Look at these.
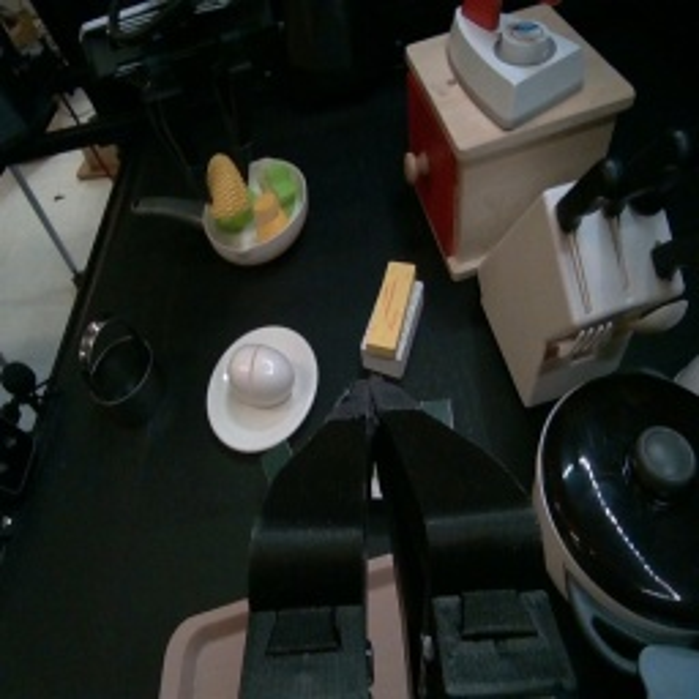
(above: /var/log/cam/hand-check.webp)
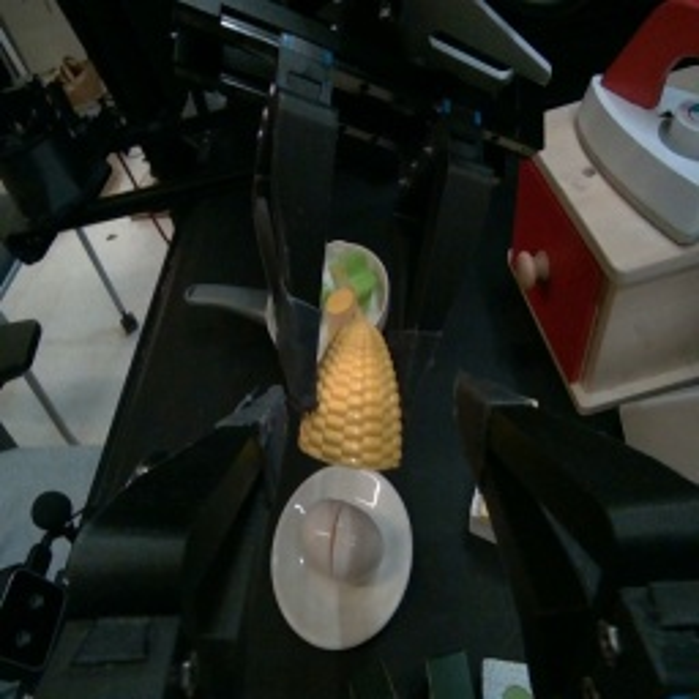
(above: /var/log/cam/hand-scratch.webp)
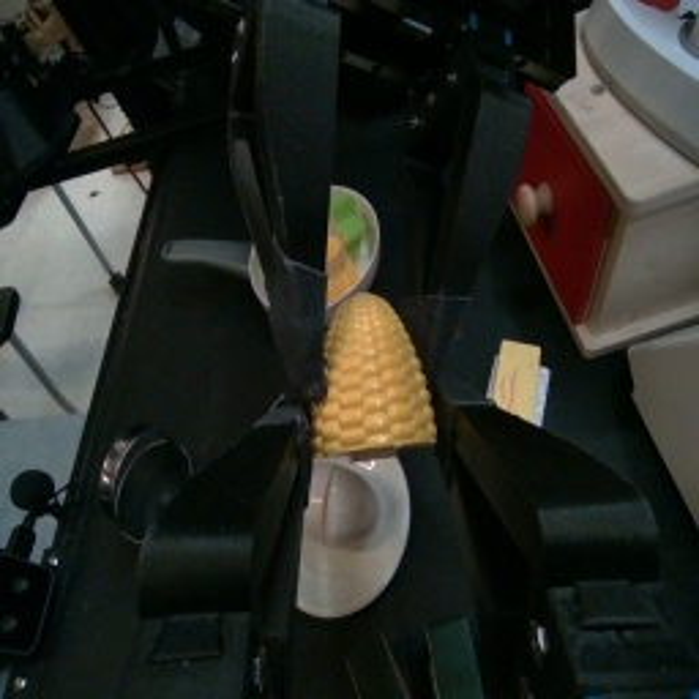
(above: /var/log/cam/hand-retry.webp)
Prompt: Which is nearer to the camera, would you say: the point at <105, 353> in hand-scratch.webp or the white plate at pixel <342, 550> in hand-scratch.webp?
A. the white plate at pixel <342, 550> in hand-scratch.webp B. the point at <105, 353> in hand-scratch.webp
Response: A. the white plate at pixel <342, 550> in hand-scratch.webp

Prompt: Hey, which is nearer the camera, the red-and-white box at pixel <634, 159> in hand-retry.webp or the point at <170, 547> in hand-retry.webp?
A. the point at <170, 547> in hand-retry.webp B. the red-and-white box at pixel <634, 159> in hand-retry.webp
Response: A. the point at <170, 547> in hand-retry.webp

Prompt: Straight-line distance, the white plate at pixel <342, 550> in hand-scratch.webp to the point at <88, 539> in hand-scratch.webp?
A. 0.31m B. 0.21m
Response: B. 0.21m

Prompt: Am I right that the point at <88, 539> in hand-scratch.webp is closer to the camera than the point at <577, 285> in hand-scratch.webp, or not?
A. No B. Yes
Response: B. Yes

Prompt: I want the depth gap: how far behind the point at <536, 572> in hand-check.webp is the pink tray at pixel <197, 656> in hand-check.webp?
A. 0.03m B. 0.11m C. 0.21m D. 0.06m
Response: C. 0.21m

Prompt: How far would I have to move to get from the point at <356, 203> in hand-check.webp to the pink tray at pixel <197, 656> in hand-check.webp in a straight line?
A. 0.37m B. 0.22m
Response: A. 0.37m

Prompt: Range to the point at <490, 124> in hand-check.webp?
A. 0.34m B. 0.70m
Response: A. 0.34m

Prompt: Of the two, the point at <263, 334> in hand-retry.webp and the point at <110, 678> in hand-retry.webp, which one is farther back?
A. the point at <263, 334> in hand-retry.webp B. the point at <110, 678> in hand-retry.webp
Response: A. the point at <263, 334> in hand-retry.webp

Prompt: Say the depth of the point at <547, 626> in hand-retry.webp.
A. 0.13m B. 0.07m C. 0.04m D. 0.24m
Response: B. 0.07m

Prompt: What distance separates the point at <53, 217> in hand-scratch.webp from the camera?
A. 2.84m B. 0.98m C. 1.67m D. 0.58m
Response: D. 0.58m

